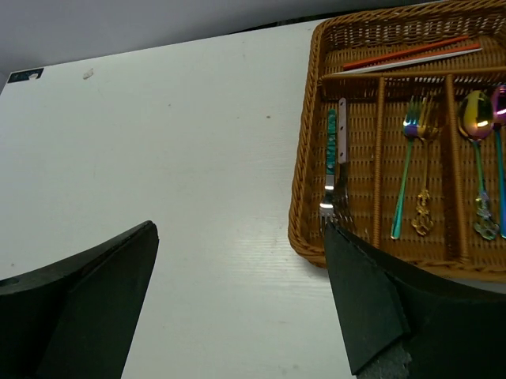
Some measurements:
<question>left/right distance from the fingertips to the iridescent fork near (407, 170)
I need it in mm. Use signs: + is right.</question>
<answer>218</answer>
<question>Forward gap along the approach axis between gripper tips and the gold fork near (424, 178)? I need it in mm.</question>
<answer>200</answer>
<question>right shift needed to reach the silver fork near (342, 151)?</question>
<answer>Yep.</answer>
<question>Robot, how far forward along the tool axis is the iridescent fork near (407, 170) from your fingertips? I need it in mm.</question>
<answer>214</answer>
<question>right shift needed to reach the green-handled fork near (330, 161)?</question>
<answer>Yep.</answer>
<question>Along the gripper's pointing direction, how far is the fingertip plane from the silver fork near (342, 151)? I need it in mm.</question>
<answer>251</answer>
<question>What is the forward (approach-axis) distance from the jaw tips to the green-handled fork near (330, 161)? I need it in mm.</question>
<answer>239</answer>
